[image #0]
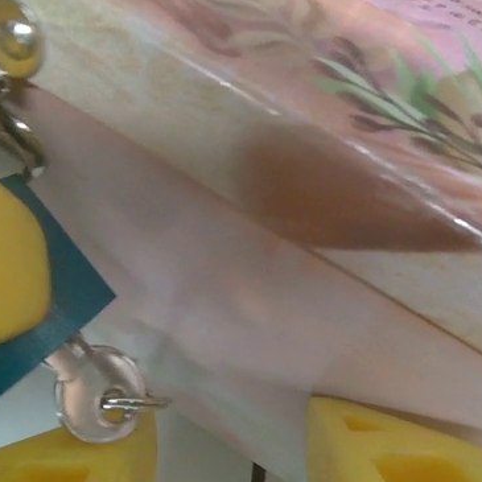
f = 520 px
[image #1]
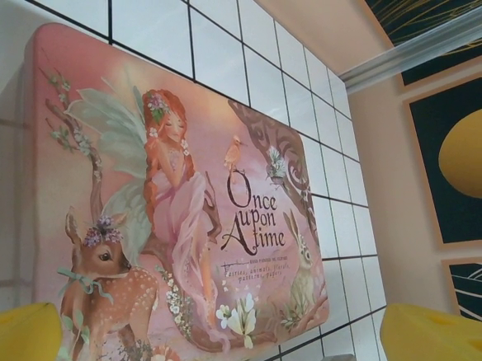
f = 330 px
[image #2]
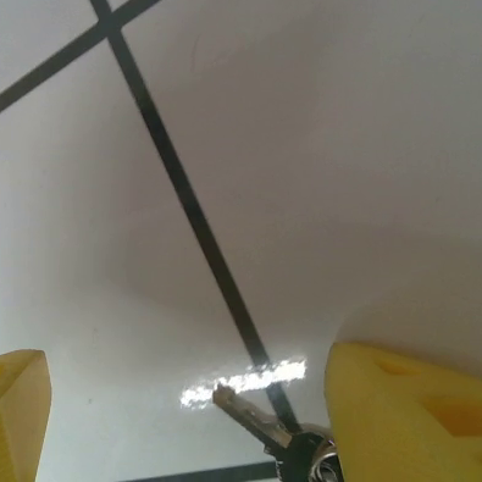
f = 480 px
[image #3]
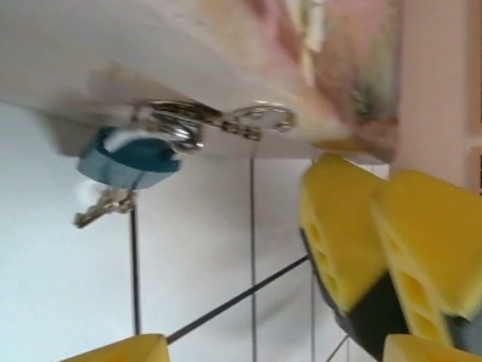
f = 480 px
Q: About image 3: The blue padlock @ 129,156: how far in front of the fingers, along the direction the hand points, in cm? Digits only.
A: 6.2
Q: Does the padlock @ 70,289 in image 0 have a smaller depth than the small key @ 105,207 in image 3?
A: Yes.
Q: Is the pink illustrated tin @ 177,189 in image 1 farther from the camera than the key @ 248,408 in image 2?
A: Yes.
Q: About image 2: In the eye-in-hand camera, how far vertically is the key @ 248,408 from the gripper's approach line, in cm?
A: down 1.3
